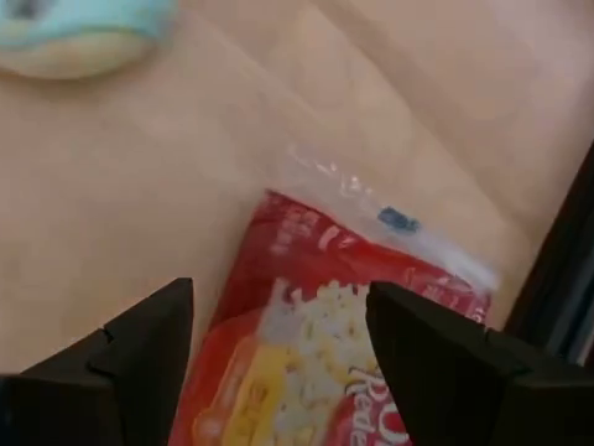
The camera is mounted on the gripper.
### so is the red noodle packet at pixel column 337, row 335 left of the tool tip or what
no

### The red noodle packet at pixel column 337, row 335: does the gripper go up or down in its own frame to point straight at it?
down

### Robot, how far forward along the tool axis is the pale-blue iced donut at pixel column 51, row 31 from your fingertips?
45 mm

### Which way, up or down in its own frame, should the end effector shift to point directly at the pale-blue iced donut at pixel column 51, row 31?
up

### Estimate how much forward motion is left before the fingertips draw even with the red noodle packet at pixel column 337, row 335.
39 mm

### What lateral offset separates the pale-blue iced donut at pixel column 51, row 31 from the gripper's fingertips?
left: 71 mm

